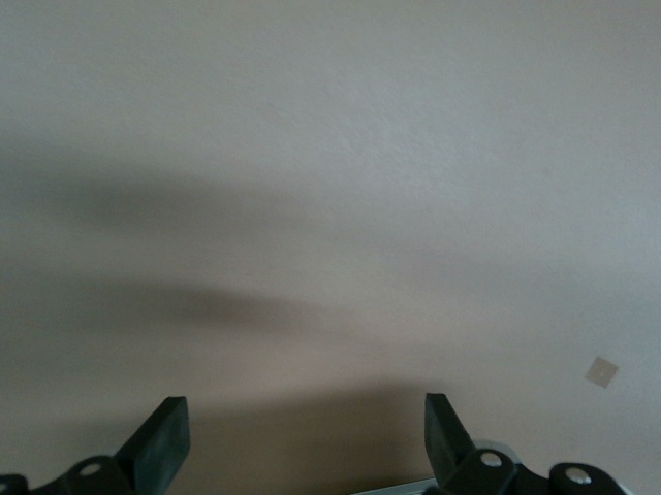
Depth estimate for pixel column 283, row 31, please. In centimeters, please.
About 24.8 centimetres

How far into the scene is pixel column 523, row 47, counting from the camera? In centimeters, please.
About 27.9 centimetres

Which of these is closer to the viewer: pixel column 87, row 434 or pixel column 445, row 405?
Pixel column 445, row 405

Tell me the distance from the camera to pixel column 568, row 178. In centimeters, please.
About 30.9 centimetres

Pixel column 189, row 303: more than 20 centimetres from the lens or not?
Yes

What distance is pixel column 231, row 300 from the camera at? In centimeters, please.
About 28.0 centimetres

